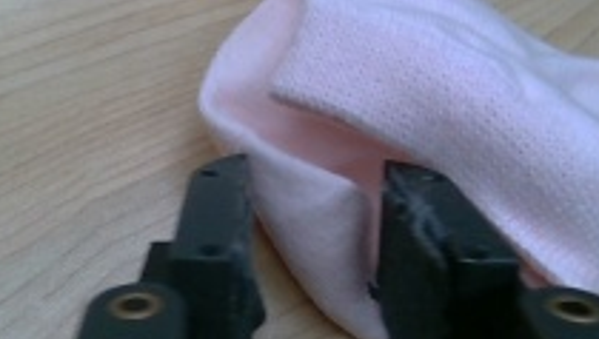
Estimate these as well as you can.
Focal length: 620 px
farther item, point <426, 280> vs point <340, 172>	Point <340, 172>
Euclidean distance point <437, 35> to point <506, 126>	1.6 cm
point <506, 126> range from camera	8.8 cm
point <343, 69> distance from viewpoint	9.0 cm
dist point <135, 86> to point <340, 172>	5.0 cm
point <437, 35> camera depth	9.2 cm
